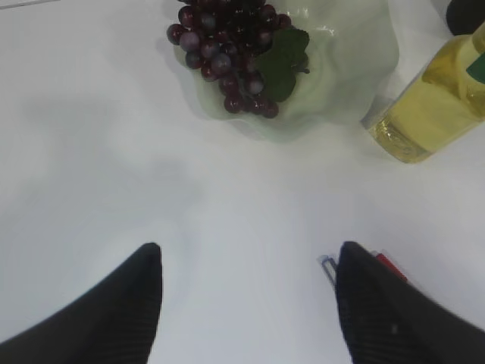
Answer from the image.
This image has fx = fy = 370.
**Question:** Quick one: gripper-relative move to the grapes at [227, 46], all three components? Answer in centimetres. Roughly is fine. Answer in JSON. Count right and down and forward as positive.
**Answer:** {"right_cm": -2, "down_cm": -5, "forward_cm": 28}

